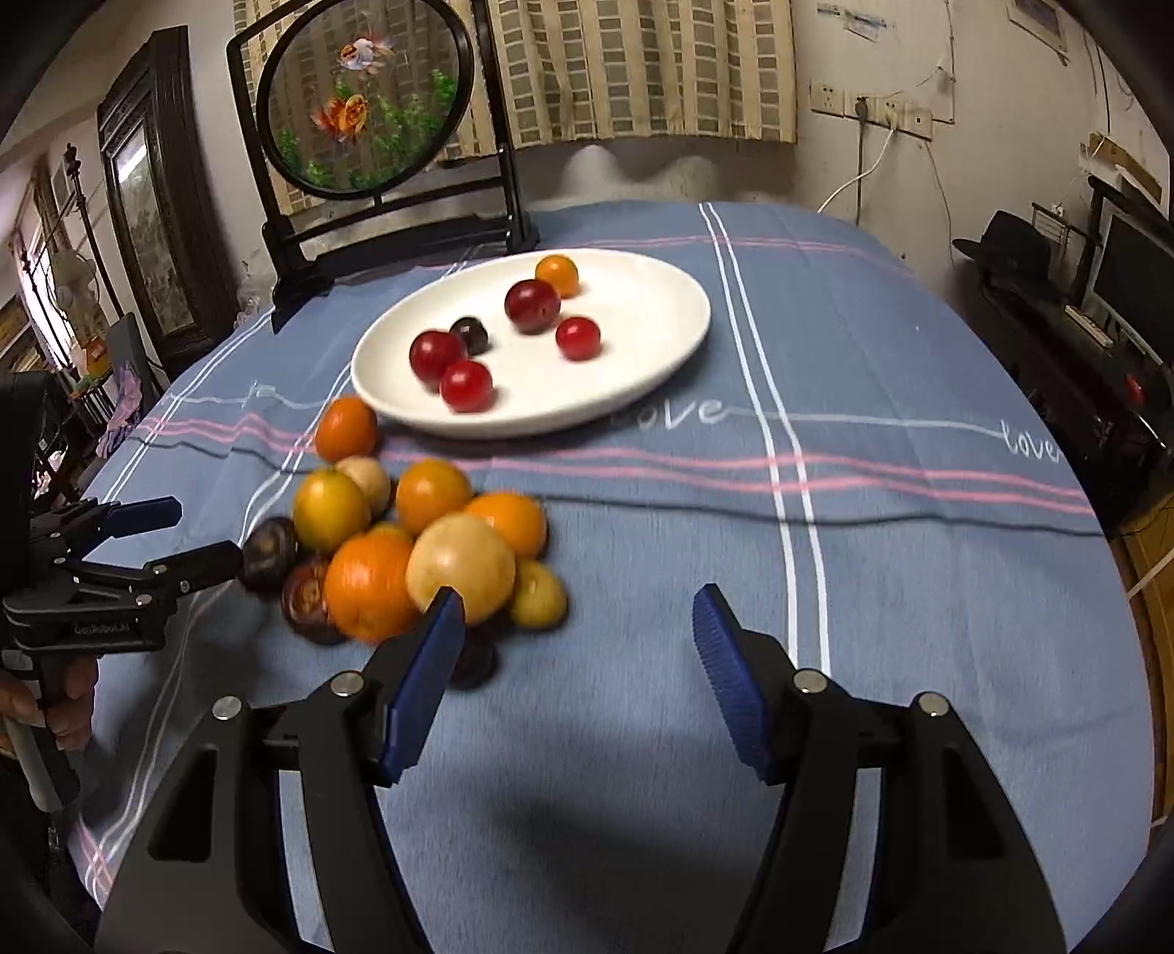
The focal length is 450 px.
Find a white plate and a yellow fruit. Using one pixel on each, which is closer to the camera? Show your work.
White plate: at (646, 331), depth ≈ 30.5 cm
Yellow fruit: at (459, 566), depth ≈ 14.0 cm
Depths: 14.0 < 30.5
Closer: yellow fruit
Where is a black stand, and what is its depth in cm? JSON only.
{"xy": [382, 147], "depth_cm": 38.6}
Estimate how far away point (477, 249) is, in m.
0.535
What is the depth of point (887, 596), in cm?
14.8
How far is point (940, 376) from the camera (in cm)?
22.9
